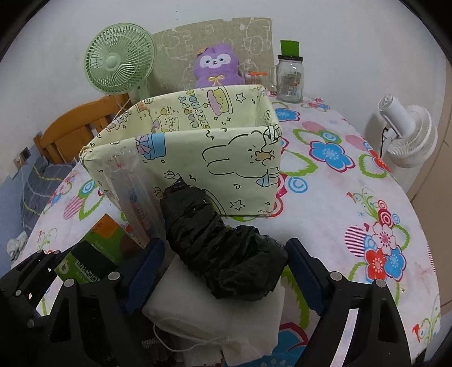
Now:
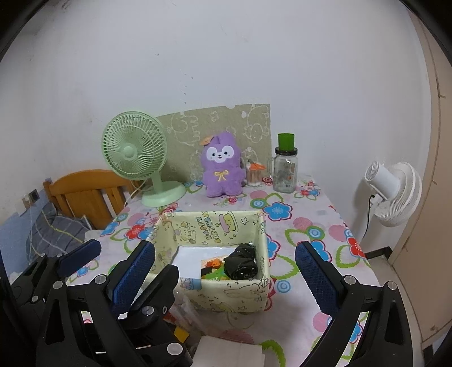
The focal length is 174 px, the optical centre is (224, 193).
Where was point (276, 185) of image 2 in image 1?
[280, 94]
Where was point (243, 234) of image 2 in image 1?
[239, 117]
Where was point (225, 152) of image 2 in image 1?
[221, 59]
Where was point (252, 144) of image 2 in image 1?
[251, 56]
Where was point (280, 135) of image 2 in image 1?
[282, 41]
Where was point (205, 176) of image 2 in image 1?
[198, 83]
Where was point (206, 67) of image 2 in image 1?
out of view
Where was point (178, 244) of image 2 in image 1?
hidden
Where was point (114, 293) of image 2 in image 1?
on the gripper
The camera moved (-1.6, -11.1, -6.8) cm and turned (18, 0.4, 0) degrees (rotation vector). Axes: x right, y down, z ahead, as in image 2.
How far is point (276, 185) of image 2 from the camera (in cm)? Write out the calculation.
Same point in image 1: (280, 94)
Lens distortion: too large to triangulate
Depth ~ 54.4 cm
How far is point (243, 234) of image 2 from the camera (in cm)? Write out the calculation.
Same point in image 1: (239, 117)
Lens distortion: too large to triangulate
Depth ~ 32.8 cm
